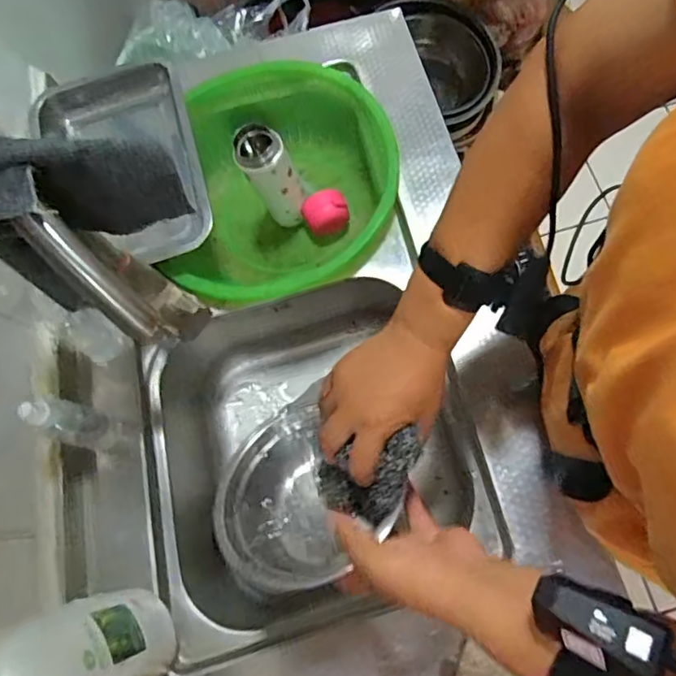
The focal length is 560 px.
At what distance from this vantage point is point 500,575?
388 millimetres

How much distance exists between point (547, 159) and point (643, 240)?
4.50 inches

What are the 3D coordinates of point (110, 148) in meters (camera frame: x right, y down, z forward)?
(-0.155, -0.132, 0.395)

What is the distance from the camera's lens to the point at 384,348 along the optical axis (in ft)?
1.474

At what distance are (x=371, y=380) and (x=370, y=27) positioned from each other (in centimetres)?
62.3

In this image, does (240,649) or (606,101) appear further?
(240,649)

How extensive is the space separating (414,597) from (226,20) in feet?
3.045

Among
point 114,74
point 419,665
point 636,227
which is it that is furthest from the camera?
point 114,74

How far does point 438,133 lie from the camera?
74.7cm

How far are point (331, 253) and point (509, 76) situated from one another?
994mm

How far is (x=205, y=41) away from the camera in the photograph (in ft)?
3.021

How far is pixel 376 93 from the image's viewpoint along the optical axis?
795 mm

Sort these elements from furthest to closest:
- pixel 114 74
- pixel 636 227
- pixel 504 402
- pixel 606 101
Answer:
pixel 114 74
pixel 504 402
pixel 606 101
pixel 636 227

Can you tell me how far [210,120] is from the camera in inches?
32.53

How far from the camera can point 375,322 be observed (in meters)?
0.855

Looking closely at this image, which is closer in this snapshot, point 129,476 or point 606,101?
point 606,101

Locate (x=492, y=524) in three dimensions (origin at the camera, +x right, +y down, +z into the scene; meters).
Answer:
(0.168, 0.196, 0.617)

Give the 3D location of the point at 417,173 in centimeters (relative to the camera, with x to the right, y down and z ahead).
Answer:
(10.8, -22.4, 73.7)

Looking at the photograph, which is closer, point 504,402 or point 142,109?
point 504,402

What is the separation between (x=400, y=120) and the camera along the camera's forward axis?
2.511 feet

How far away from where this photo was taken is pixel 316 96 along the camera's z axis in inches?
32.79

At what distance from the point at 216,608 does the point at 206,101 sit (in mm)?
642

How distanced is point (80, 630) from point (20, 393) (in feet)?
0.990
